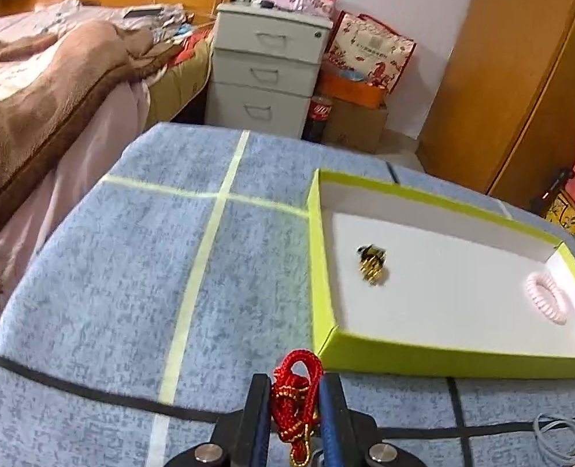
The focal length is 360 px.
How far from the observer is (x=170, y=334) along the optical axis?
0.167 m

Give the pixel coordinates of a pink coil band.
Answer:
[545, 298]

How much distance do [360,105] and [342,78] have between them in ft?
0.487

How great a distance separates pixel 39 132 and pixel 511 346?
25.34 inches

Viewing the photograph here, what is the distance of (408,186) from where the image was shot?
0.343m

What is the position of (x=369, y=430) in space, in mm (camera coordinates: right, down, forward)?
(22, 51, 82)

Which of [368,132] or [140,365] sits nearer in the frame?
[140,365]

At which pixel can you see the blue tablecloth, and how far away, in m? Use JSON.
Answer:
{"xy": [96, 300], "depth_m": 0.172}

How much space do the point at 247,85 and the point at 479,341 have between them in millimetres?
1221

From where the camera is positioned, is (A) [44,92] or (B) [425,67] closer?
(A) [44,92]

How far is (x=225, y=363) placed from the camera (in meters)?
0.161

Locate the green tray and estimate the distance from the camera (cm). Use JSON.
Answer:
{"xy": [467, 359], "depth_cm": 16.3}

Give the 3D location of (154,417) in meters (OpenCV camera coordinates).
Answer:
(-0.059, 0.078, 0.132)

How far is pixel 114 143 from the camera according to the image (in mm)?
572

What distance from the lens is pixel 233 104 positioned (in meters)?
1.276

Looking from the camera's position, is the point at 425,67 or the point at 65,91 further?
the point at 425,67

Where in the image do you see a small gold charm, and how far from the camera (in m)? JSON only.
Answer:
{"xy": [372, 262], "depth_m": 0.225}

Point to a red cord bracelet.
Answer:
[295,402]

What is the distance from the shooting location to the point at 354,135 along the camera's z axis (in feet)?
5.175

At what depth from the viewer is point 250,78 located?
120.3 cm

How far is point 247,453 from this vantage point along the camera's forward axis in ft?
0.224

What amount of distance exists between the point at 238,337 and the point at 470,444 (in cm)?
14.0
